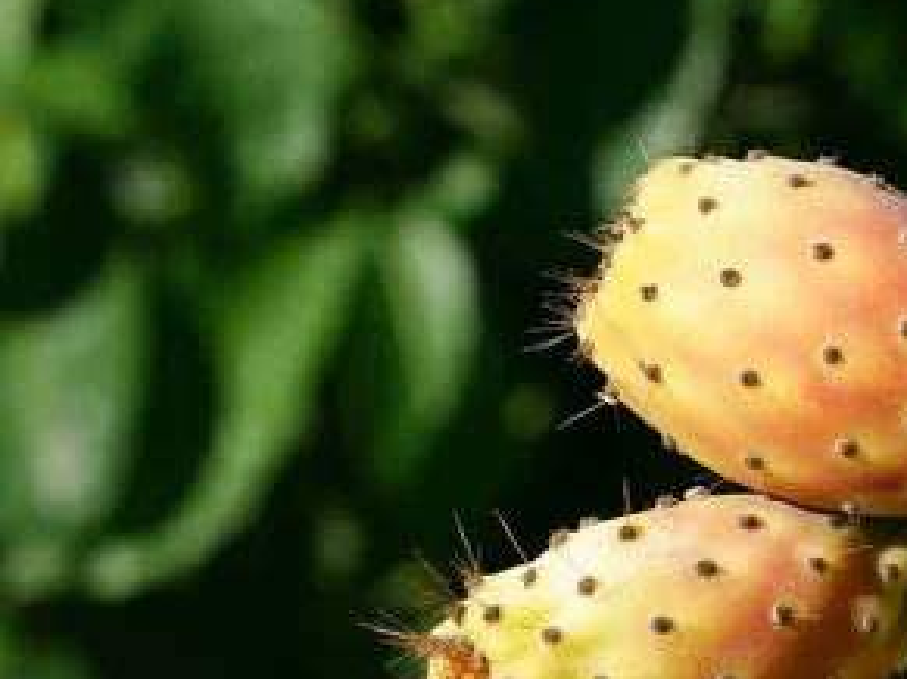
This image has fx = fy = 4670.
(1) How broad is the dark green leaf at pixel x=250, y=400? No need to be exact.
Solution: I'd say 42mm.
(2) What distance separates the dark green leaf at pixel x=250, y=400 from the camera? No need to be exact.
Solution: Close to 1092mm.
